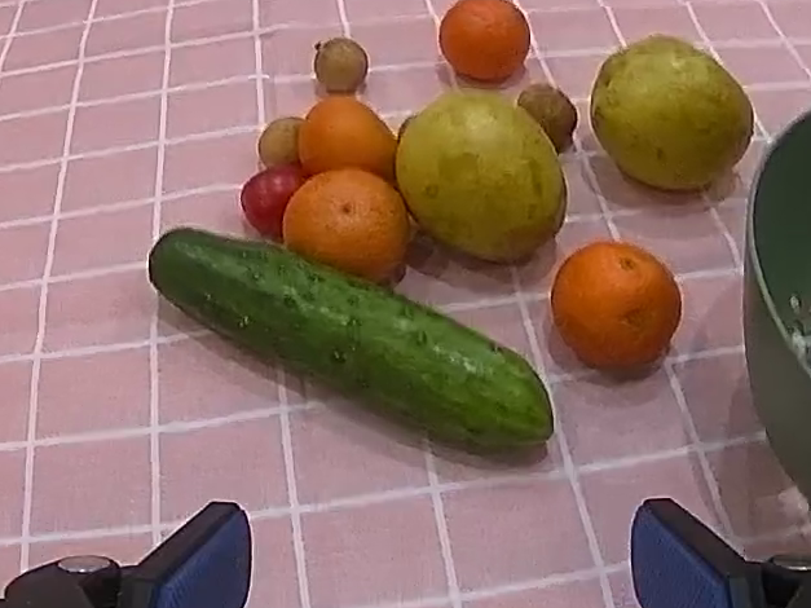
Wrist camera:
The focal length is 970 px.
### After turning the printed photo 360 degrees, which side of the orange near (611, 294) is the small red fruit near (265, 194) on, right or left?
left

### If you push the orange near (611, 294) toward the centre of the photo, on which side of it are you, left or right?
right

